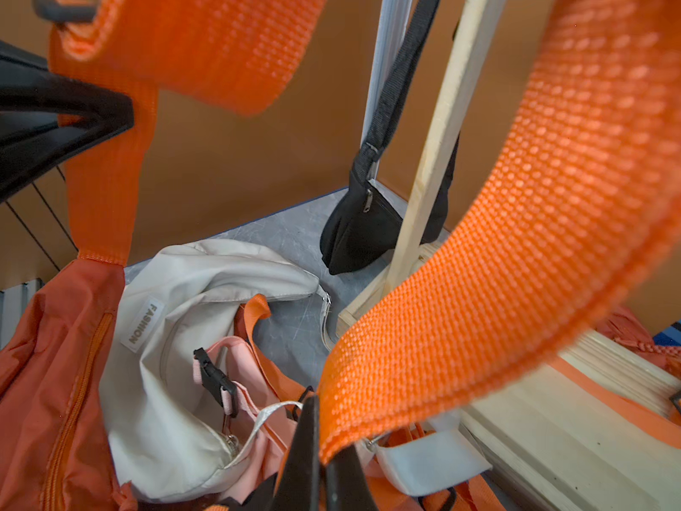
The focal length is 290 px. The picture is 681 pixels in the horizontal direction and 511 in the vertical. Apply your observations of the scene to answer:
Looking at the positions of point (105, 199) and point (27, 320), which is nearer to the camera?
point (105, 199)

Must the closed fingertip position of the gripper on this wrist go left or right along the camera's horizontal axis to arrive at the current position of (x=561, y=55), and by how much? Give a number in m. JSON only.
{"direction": "right", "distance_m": 0.050}

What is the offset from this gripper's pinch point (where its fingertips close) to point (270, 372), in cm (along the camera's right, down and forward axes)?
(-7.2, 7.2, 21.8)

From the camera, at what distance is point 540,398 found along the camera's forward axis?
404mm

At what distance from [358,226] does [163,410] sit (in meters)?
0.28

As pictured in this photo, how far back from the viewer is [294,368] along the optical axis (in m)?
0.40

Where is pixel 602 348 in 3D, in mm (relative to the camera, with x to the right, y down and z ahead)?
(357, 119, 419)

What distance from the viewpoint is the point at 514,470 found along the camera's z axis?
0.31 metres

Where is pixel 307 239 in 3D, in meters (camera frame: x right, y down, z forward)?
(-0.070, -0.030, 0.583)

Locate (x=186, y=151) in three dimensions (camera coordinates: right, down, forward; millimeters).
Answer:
(-272, -171, 482)

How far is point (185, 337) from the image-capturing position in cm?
32.7

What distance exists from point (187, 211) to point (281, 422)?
446mm

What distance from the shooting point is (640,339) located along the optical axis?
457 mm

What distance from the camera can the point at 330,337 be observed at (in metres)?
0.44

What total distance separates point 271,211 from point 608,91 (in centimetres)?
67.0

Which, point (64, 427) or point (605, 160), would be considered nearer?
point (605, 160)

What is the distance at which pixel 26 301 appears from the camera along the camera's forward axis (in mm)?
418

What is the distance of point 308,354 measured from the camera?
414 mm

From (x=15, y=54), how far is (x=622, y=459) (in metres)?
0.60

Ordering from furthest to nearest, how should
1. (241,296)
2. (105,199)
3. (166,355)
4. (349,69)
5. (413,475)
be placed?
(349,69)
(241,296)
(166,355)
(413,475)
(105,199)

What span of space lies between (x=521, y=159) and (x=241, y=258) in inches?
14.68

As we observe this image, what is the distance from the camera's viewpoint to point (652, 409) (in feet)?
1.31

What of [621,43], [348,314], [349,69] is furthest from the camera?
[349,69]

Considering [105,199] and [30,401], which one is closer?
[105,199]

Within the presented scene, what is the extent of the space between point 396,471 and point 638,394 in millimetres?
412

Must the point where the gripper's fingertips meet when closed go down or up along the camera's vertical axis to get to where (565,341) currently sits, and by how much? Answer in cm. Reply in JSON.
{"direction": "up", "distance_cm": 3.3}

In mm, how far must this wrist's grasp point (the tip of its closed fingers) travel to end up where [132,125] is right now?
140
